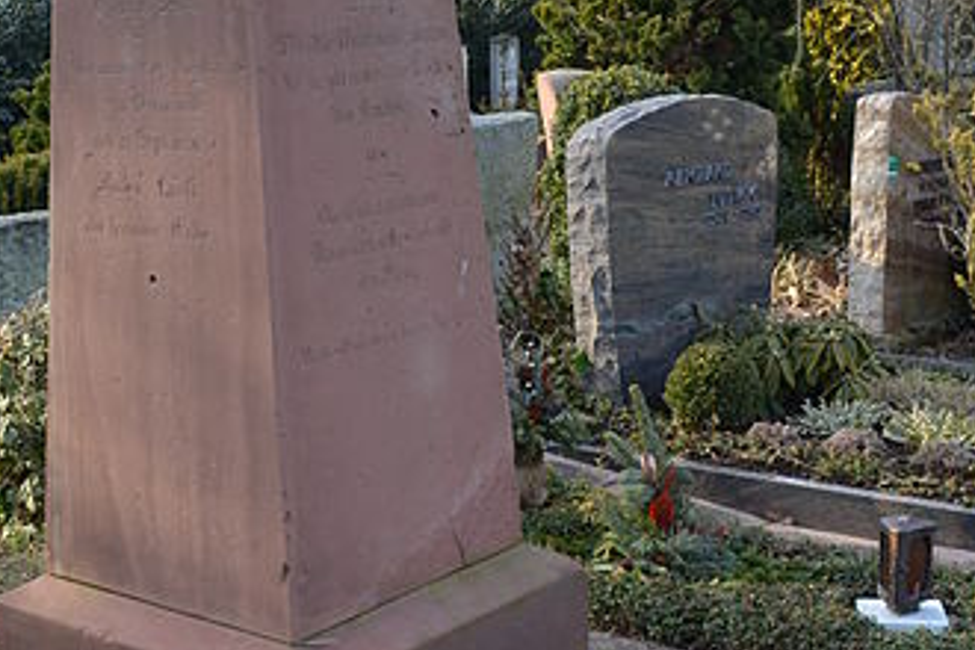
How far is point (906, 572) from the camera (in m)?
5.254
